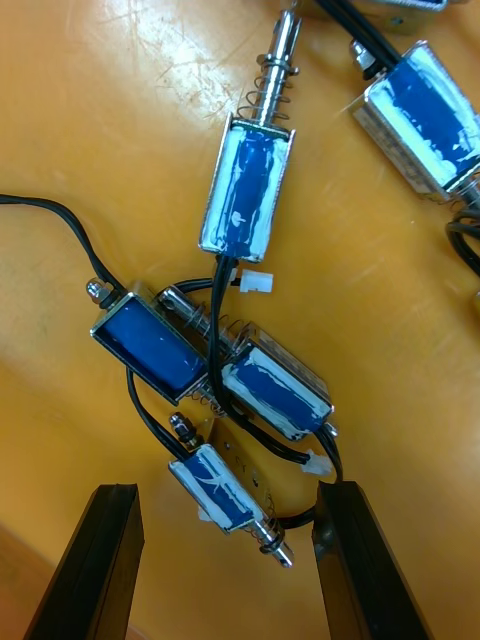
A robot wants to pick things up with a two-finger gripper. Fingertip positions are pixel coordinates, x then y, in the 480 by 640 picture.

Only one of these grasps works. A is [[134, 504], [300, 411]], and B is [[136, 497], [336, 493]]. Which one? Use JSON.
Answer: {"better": "B", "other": "blocked"}

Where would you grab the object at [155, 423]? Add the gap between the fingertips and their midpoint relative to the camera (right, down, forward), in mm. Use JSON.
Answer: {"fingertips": [[176, 487], [261, 444]], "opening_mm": 31, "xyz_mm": [-4, 48, 119]}

